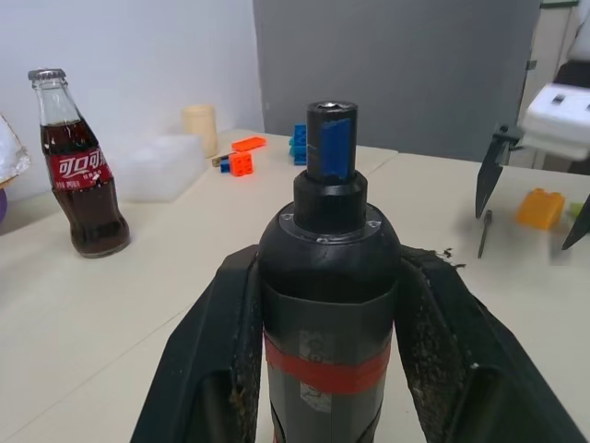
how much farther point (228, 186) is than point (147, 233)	4.3 in
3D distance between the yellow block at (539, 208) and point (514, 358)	15.1 in
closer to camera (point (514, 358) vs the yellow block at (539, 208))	point (514, 358)
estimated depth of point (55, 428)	8.3 in
